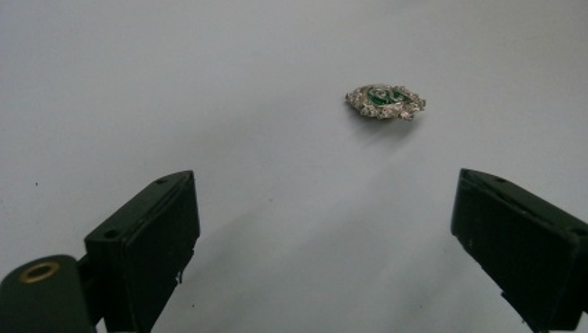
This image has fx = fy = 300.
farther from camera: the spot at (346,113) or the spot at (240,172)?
That would be the spot at (346,113).
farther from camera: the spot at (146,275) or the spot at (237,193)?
That would be the spot at (237,193).
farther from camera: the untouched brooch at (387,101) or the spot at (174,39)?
That would be the spot at (174,39).
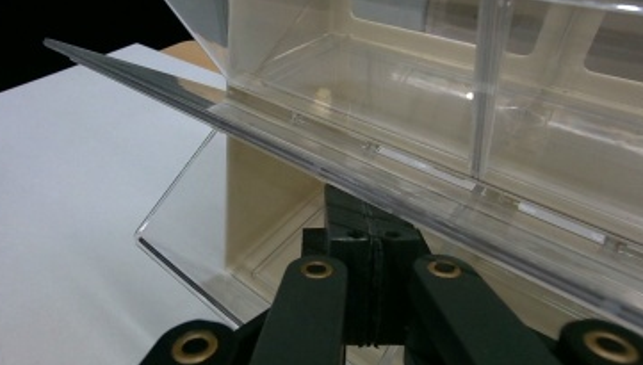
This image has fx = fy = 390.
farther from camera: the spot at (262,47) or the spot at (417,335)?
That would be the spot at (262,47).
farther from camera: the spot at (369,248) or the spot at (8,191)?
That would be the spot at (8,191).
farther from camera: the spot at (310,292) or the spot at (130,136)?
That would be the spot at (130,136).
